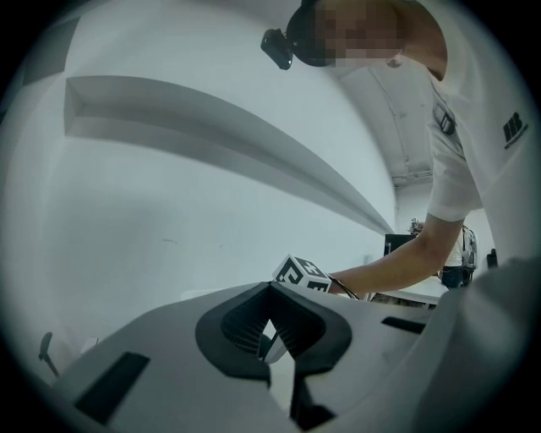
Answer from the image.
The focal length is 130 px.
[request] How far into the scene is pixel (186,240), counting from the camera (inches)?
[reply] 14.9 inches
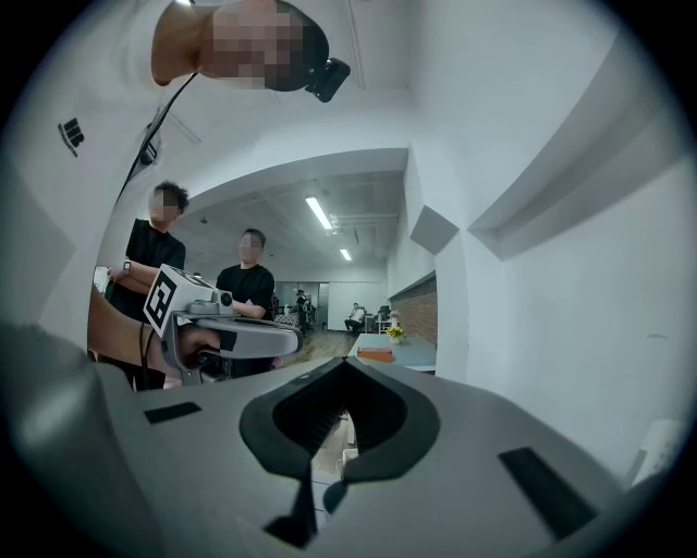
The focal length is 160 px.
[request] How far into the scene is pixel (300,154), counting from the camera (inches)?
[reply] 42.5 inches
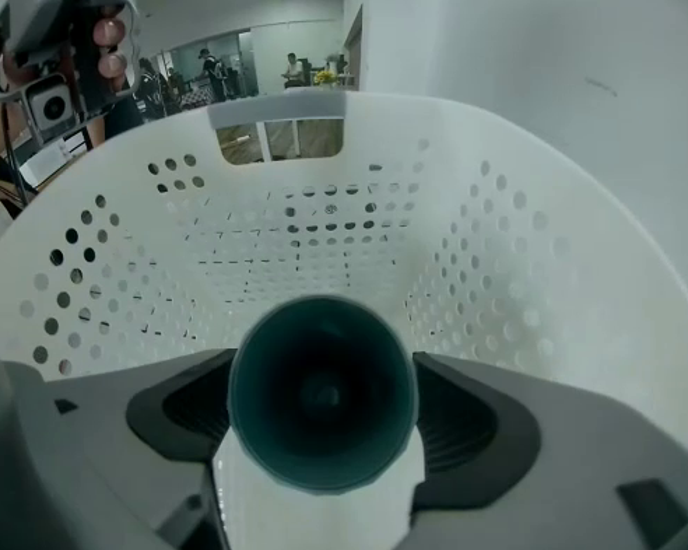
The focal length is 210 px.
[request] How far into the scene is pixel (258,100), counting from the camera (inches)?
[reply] 3.6 inches
